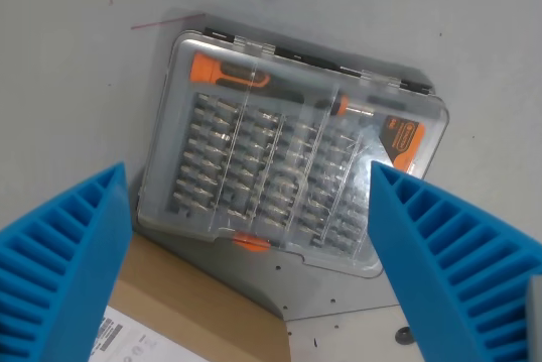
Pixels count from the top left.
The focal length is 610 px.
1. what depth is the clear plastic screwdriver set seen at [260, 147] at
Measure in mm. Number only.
383
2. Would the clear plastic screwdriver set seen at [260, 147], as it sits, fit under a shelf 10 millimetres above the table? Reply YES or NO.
NO
